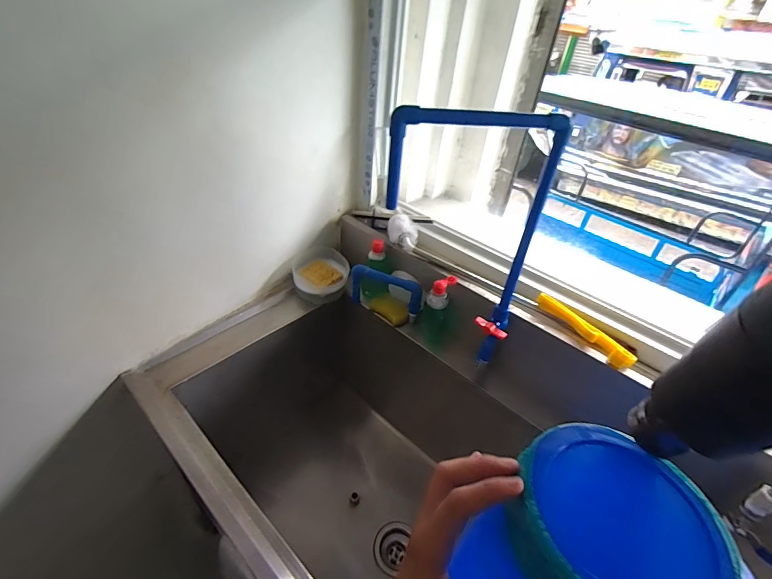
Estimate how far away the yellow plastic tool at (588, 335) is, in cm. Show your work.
Edge pixels: (537, 297), (631, 367)
Physical size across the view ≈ 22.7 cm
Size in the image = √((631 − 537)² + (367 − 297)²) = 117 px
Focal length ≈ 380 px
Depth = focal length × physical size / size in the image = 380 × 22.7 / 117 = 73.7 cm
